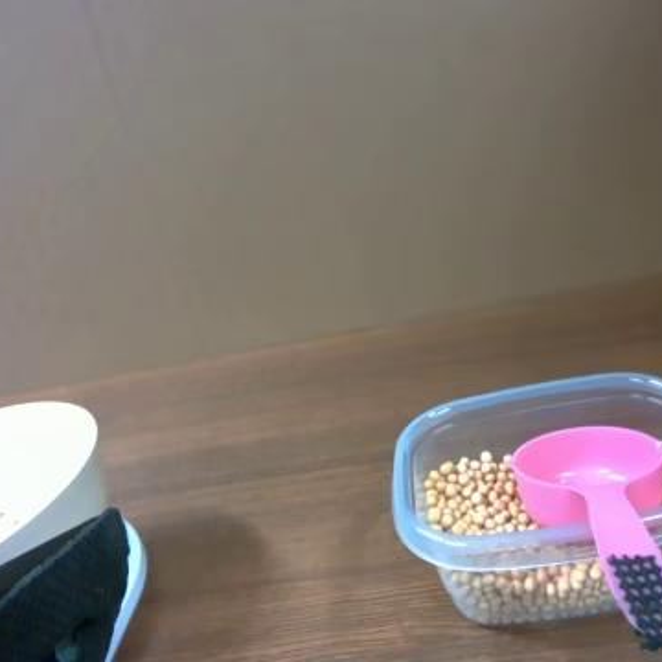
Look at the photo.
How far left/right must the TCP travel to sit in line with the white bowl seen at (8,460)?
Left: 26.0 centimetres.
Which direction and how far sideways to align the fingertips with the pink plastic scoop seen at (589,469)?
Right: 9.1 centimetres.
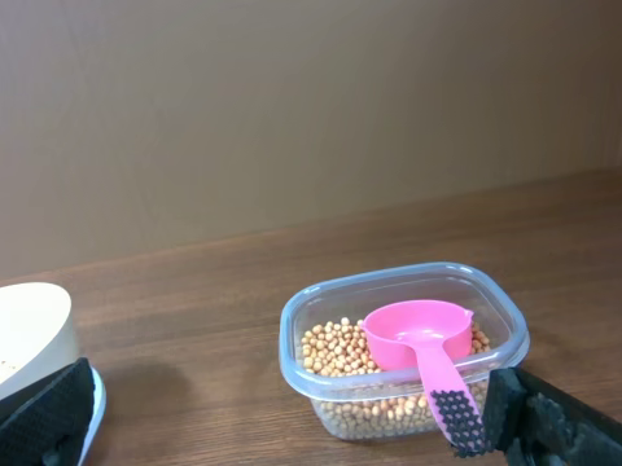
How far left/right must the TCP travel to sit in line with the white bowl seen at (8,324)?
Left: 26.0 centimetres.
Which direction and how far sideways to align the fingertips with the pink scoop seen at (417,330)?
Right: 9.1 centimetres.
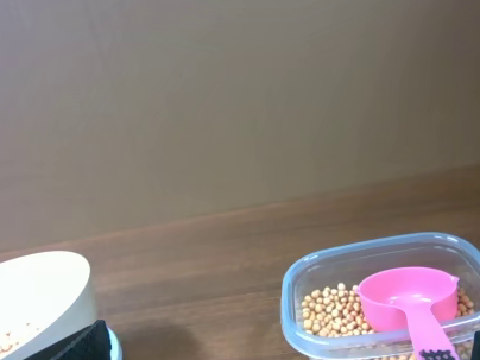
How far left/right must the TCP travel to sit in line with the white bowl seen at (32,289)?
Left: 26.0 centimetres.
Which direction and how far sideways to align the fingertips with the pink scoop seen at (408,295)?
Right: 9.1 centimetres.
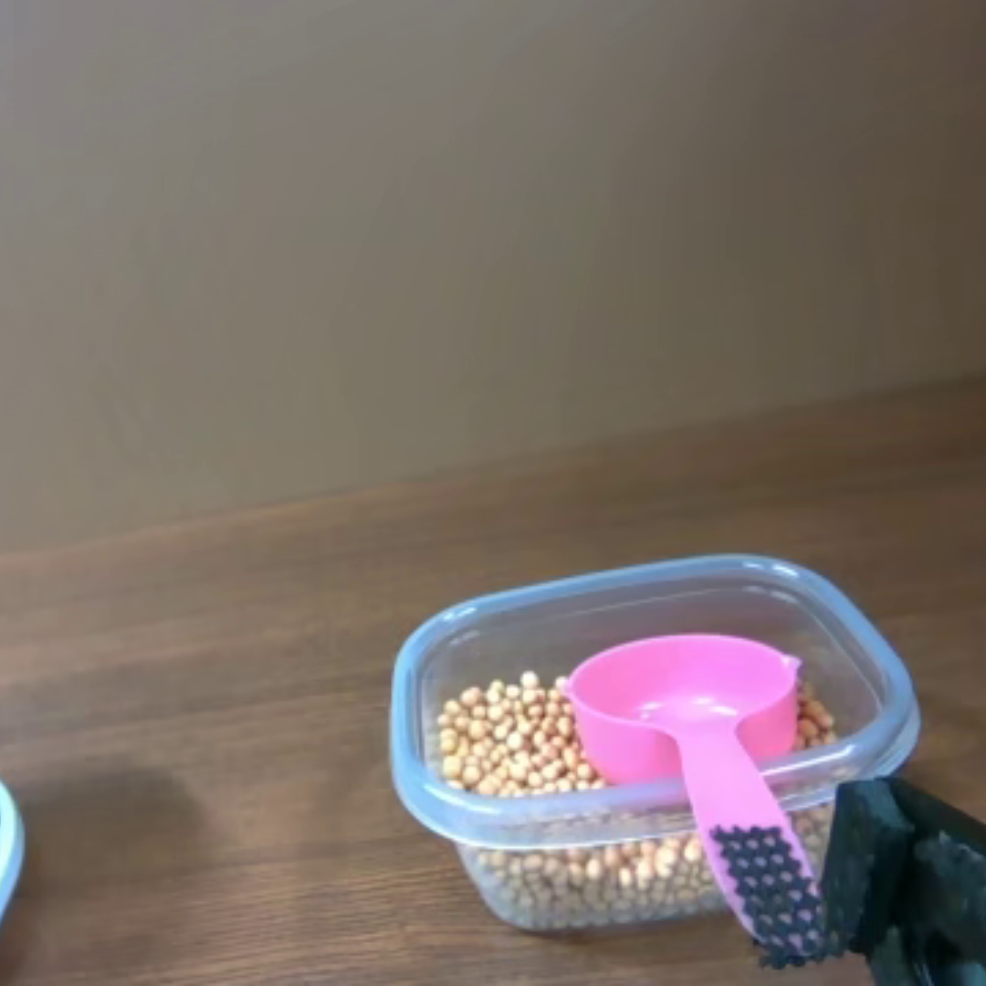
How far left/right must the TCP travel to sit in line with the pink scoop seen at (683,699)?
Right: 9.1 centimetres.
